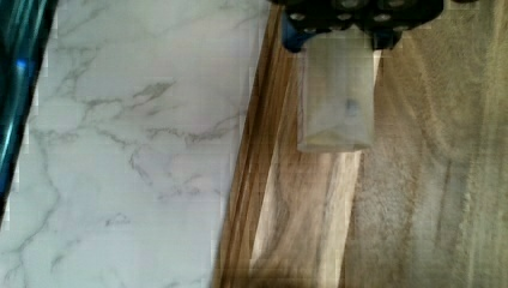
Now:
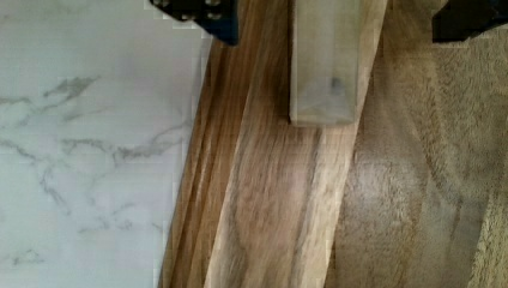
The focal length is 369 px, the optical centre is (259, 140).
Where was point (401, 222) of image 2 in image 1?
[405, 180]
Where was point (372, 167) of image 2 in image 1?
[381, 139]
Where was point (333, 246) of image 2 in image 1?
[354, 199]
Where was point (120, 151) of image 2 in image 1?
[190, 136]
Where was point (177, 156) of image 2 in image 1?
[233, 138]
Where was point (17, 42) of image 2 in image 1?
[113, 59]
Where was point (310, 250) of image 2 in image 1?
[336, 202]
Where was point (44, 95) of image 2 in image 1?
[133, 96]
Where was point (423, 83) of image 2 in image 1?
[416, 77]
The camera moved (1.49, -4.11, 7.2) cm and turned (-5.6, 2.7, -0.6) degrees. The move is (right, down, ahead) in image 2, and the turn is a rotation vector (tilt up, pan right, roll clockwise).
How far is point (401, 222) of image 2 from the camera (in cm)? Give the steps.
In image 1: (405, 180)
Lens distortion: small
Corrected for the turn = (405, 180) rotated by (5.6, -2.7, 0.6) degrees = (384, 145)
Parallax in y = 145 - 222 = -77 px
Pixels from centre = 145 - 140 = 5 px
Depth = (focal length * move down - pixels from centre * move ahead) / parallax = (369 * (-4.11) - 5 * 7.2) / (-77) = (-1516.59 - 36) / (-77) = -1552.59 / (-77) = 20.2 cm
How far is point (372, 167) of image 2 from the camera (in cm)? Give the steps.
In image 1: (381, 139)
Lens distortion: small
Corrected for the turn = (381, 139) rotated by (5.6, -2.7, 0.6) degrees = (363, 104)
Parallax in y = 104 - 167 = -63 px
Pixels from centre = 104 - 140 = -36 px
Depth = (focal length * move down - pixels from centre * move ahead) / parallax = (369 * (-4.11) - (-36) * 7.2) / (-63) = (-1516.59 - (-259.2)) / (-63) = -1257.39 / (-63) = 20.0 cm
